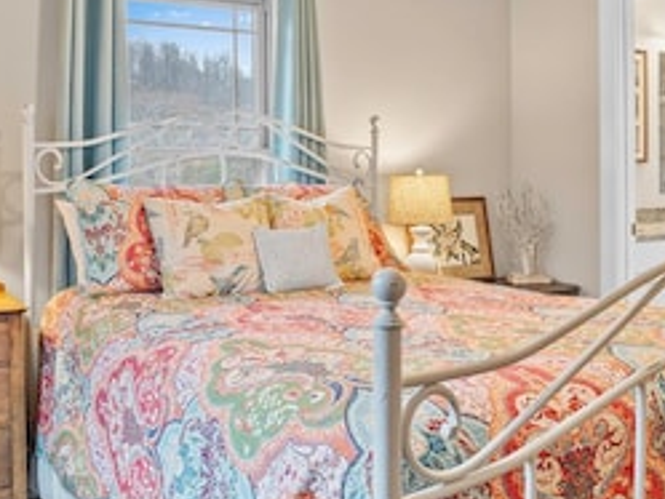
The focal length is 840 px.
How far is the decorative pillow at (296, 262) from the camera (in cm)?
305.9
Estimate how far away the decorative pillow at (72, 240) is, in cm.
313.6
